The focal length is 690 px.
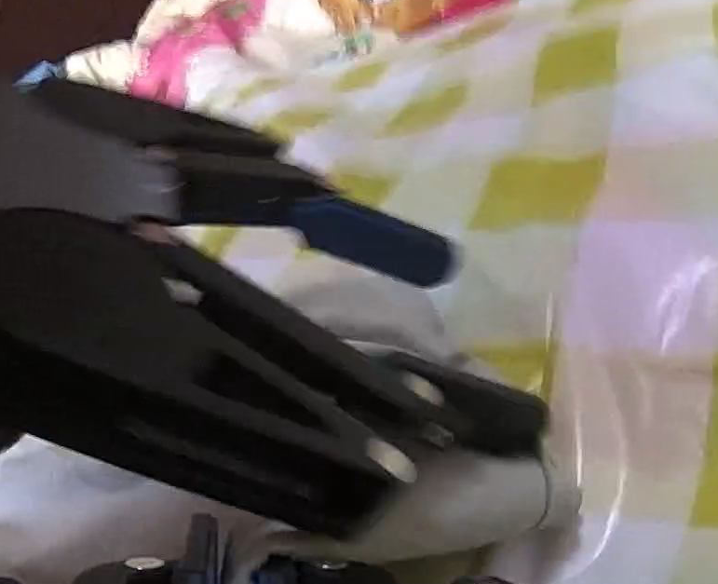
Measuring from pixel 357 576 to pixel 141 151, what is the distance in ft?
0.389

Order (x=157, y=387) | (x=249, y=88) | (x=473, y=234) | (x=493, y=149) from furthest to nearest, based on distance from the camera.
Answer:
1. (x=249, y=88)
2. (x=493, y=149)
3. (x=473, y=234)
4. (x=157, y=387)

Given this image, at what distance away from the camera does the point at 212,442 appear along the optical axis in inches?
4.25

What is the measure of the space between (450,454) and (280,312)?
0.053 metres

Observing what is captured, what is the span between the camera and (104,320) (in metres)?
0.107

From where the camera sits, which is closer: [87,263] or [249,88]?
[87,263]

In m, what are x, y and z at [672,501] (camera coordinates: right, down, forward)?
(0.086, 0.052, 0.165)

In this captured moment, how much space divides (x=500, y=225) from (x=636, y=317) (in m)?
0.082

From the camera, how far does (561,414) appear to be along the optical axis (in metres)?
0.206

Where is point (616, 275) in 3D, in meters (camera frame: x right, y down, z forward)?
(0.090, -0.007, 0.231)

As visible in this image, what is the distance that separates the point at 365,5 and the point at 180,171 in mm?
640

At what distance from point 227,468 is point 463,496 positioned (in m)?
0.063

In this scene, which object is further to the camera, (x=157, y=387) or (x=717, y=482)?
(x=717, y=482)

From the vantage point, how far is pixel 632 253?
0.234 metres

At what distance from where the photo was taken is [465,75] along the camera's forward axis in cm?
43.3

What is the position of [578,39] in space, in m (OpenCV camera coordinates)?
(0.132, -0.147, 0.373)

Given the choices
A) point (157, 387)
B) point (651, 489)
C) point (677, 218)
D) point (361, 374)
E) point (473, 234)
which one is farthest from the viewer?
point (473, 234)

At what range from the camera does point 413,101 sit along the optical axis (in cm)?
45.0

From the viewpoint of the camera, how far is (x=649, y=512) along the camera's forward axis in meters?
0.167

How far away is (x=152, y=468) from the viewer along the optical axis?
0.354 feet

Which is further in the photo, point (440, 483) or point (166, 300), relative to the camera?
point (440, 483)

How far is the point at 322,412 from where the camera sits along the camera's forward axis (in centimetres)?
11.7

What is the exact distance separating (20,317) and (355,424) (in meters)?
0.060
